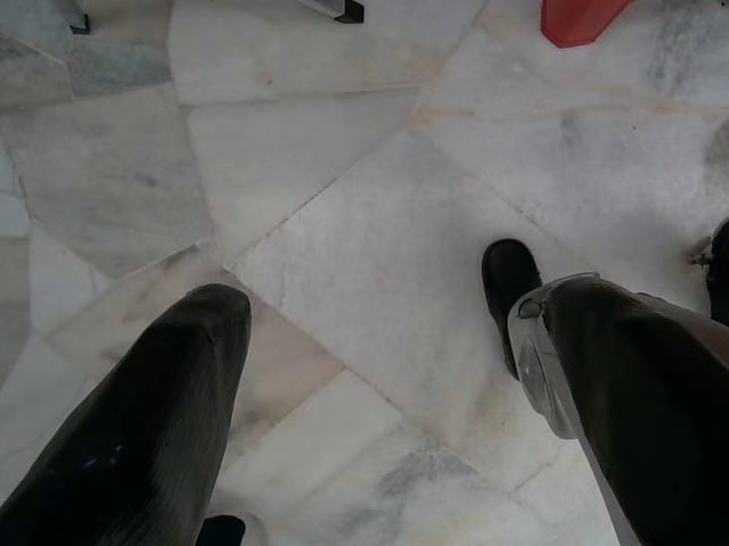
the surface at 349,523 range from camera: 28.1 inches.
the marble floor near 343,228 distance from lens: 25.7 inches.
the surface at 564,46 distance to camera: 22.7 inches.
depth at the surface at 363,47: 24.3 inches.
